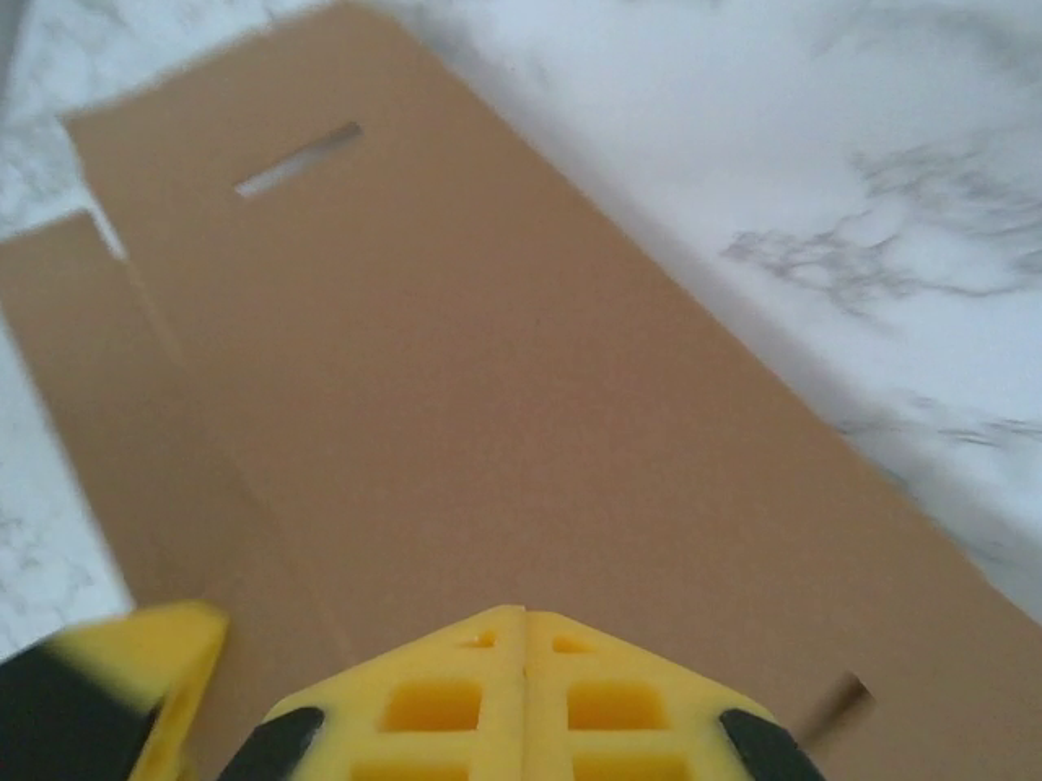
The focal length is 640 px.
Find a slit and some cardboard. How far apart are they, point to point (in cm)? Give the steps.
Slit: pixel (298, 161), depth ≈ 26.8 cm
Cardboard: pixel (375, 399), depth ≈ 21.8 cm
Offset in the image plane ≈ 10.9 cm
Depth offset = 26.8 - 21.8 = 5.0 cm
Total distance = √(offset in the image plane² + depth offset²) = √(10.9² + 5.0²) = 12.0 cm
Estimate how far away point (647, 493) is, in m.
0.199
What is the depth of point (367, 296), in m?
0.236
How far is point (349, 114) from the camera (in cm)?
28.0
